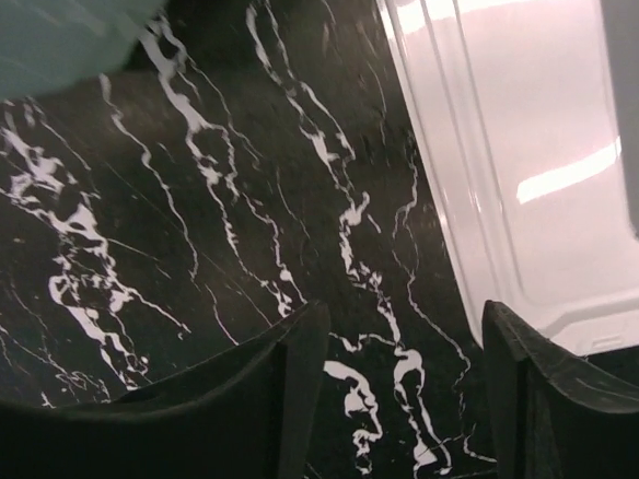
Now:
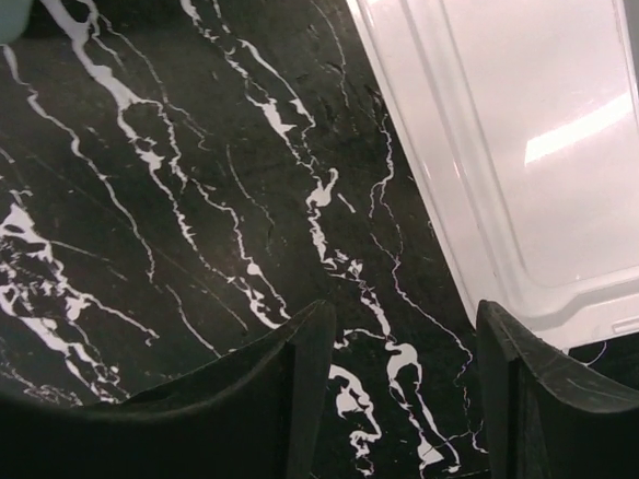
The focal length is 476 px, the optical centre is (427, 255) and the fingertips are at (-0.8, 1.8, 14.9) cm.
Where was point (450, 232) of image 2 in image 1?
[461, 252]
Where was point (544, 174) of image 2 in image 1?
[542, 207]
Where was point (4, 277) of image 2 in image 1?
[59, 268]
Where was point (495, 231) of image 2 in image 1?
[498, 251]
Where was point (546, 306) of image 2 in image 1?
[537, 322]
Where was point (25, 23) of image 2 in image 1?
[127, 59]
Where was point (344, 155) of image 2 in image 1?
[376, 183]
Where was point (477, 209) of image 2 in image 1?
[485, 233]
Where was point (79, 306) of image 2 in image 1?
[122, 299]
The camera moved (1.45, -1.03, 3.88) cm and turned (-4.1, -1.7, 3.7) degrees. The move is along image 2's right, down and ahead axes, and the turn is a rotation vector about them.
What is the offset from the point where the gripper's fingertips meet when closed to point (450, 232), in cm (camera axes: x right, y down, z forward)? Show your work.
In image 1: (461, 252)
Lens distortion: small
Corrected for the turn = (461, 252) rotated by (4.1, 1.7, -3.7) degrees = (474, 215)
Disparity in x = 474 - 450 = 24 px
Pixels from centre = 474 - 427 = 47 px
Depth = (focal length · move right - pixels from centre · move ahead) / disparity = (476 · 1.45 - 47 · 3.88) / 24 = (690.2 - 182.36) / 24 = 507.84 / 24 = 21.2 cm
Right of the camera = (x - centre x) · depth / focal length = (450 - 427) · 21.2 / 476 = 1.0 cm
Down from the camera = (y - centre y) · depth / focal length = (232 - 255) · 21.2 / 476 = -1.0 cm
From the fingertips = (right, down, depth) - fingertips = (1.0, -1.0, 21.2) - (-0.8, 1.8, 14.9) = (1.8, -2.8, 6.3) cm
Is that point where the fingertips would close? no
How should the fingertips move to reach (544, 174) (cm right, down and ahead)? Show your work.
In image 1: (542, 207)
Lens distortion: small
Corrected for the turn = (542, 207) rotated by (4.1, 1.7, -3.7) degrees = (554, 164)
Disparity in x = 554 - 544 = 10 px
Pixels from centre = 554 - 427 = 127 px
Depth = (focal length · move right - pixels from centre · move ahead) / disparity = (476 · 1.45 - 127 · 3.88) / 10 = (690.2 - 492.76) / 10 = 197.44 / 10 = 19.7 cm
Right of the camera = (x - centre x) · depth / focal length = (544 - 427) · 19.7 / 476 = 4.8 cm
Down from the camera = (y - centre y) · depth / focal length = (174 - 255) · 19.7 / 476 = -3.4 cm
From the fingertips = (right, down, depth) - fingertips = (4.8, -3.4, 19.7) - (-0.8, 1.8, 14.9) = (5.6, -5.2, 4.8) cm
Is that point where the fingertips would close? no
